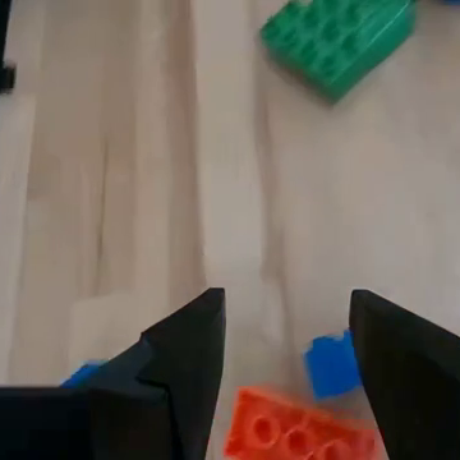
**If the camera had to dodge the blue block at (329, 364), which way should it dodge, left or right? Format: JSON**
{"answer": "left"}

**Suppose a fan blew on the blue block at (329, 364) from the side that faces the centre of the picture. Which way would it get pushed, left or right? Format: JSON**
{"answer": "right"}

